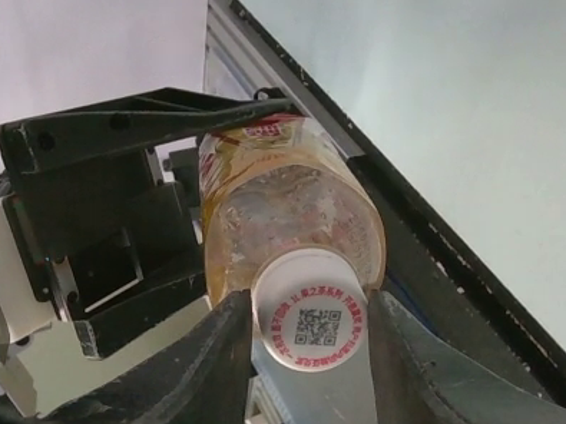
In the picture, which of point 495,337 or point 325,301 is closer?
point 325,301

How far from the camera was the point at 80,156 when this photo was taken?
0.811 feet

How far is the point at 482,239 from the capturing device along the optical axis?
1.353 feet

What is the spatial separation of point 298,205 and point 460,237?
0.28m

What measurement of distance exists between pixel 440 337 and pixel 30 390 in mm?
626

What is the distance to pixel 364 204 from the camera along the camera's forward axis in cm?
18.7

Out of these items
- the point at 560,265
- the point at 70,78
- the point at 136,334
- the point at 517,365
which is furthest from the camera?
the point at 70,78

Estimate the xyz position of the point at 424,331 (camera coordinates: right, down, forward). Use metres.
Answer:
(0.026, 0.022, 0.102)

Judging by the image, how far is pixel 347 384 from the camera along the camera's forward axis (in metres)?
0.65

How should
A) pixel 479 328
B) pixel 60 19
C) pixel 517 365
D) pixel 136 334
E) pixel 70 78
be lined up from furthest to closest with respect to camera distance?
pixel 70 78 → pixel 60 19 → pixel 479 328 → pixel 517 365 → pixel 136 334

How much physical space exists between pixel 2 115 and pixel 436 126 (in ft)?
1.95

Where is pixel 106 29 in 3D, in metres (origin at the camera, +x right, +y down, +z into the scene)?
(-0.226, -0.235, 0.740)

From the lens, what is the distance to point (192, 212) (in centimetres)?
32.6

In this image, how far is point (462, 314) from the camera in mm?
441

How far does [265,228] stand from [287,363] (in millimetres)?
47

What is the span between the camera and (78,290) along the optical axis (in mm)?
263

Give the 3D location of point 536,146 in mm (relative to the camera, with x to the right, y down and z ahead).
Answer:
(163, -42, 351)

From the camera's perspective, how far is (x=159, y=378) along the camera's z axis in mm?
86

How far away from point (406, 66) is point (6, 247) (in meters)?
0.33

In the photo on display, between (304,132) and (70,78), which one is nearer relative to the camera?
(304,132)

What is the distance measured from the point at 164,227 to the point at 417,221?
0.25 metres

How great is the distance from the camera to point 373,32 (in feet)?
1.56
